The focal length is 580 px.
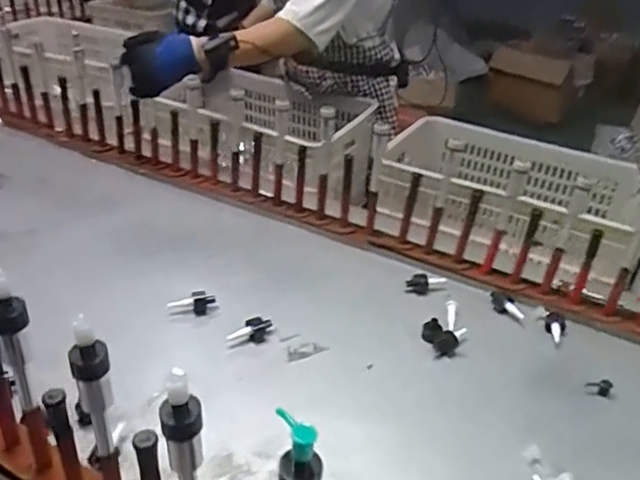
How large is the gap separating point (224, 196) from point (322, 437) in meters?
0.534

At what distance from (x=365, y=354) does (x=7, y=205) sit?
0.707 meters

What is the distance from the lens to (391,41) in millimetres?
1278

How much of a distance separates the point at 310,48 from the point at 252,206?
35.7 cm

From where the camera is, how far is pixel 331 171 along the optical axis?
1.275 m

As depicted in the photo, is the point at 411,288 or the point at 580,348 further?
the point at 411,288

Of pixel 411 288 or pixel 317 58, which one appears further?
pixel 317 58

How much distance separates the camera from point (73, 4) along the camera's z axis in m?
1.593

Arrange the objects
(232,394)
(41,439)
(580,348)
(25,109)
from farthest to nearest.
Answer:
(25,109)
(580,348)
(232,394)
(41,439)

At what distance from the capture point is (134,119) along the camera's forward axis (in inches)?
49.94

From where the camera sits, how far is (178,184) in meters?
1.177

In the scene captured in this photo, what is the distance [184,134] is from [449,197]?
631mm

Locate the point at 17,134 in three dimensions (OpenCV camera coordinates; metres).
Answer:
(-0.632, -0.221, 1.217)

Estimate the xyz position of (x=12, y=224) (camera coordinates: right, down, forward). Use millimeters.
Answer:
(-549, -27, 1041)

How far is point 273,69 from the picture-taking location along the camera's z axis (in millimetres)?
1290

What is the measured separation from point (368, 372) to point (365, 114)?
656 millimetres

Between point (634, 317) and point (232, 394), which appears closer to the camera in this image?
point (232, 394)

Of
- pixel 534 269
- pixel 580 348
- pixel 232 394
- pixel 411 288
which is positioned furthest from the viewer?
pixel 534 269

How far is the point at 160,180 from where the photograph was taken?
120.1 cm

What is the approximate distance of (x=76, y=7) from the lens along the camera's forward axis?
161.5cm

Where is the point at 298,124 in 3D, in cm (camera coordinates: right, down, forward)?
(-5.2, -28.5, 144.3)

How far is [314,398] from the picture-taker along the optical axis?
77.4 centimetres

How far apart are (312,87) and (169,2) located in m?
0.739
